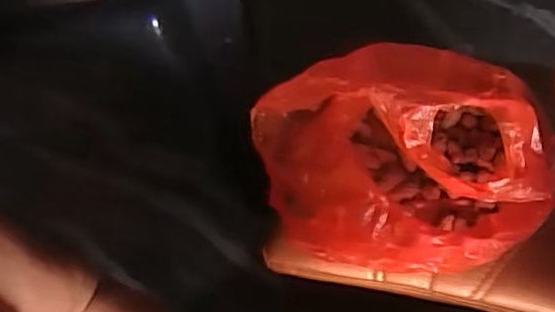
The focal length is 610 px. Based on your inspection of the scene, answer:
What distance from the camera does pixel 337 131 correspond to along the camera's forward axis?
1.827ft

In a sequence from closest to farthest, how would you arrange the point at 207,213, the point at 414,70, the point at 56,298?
the point at 56,298
the point at 414,70
the point at 207,213

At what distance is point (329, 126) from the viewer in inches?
22.08

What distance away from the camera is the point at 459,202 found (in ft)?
1.870

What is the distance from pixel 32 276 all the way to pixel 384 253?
0.252 m

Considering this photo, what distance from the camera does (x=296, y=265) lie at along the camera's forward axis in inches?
23.08

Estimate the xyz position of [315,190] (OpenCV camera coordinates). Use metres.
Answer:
(0.035, 0.031, 0.539)

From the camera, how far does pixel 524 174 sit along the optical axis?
0.416m

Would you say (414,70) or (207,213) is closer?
(414,70)

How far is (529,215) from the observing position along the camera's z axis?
446 millimetres

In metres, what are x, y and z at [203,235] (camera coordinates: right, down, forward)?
(-0.113, 0.127, 1.012)

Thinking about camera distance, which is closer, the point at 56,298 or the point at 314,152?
the point at 56,298

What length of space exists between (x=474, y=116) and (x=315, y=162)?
17.8 centimetres

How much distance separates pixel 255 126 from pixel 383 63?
14.0 centimetres

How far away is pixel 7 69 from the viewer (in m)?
1.154

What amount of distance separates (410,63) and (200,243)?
1.956ft

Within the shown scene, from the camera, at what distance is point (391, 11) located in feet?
4.102

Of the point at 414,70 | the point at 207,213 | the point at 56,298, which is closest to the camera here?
the point at 56,298

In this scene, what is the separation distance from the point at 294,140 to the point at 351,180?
0.074m

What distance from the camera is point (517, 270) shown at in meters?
0.546

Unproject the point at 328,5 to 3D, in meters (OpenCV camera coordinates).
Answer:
(0.112, -0.321, 1.300)

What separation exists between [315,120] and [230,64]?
53.3cm
